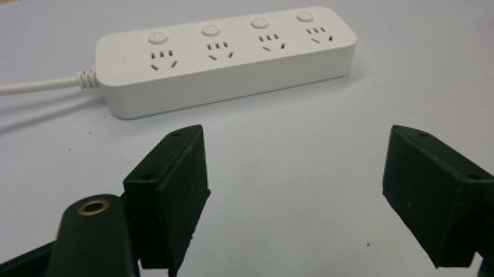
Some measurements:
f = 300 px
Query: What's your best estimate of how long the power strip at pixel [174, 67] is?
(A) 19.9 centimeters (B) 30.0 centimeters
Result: A
